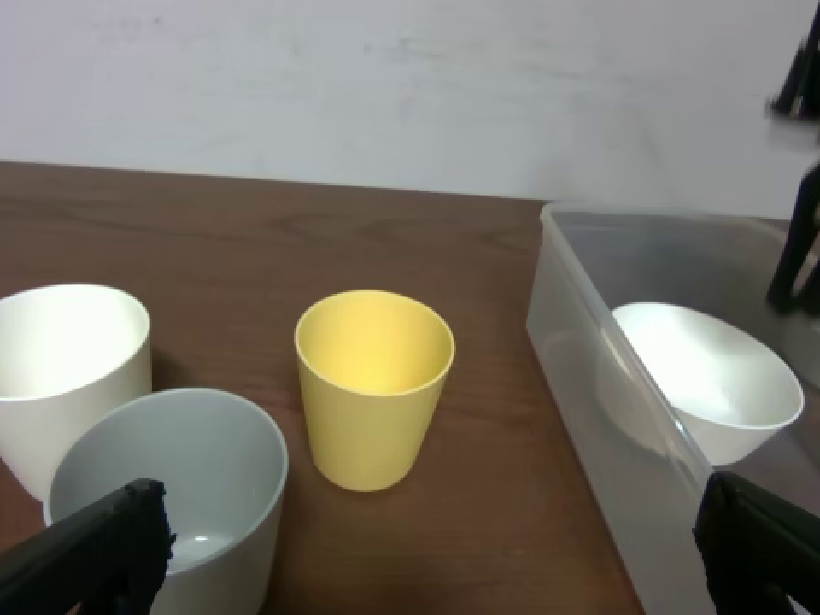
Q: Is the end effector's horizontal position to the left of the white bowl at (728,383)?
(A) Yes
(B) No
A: A
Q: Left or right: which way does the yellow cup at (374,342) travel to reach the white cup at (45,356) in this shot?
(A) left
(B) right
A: A
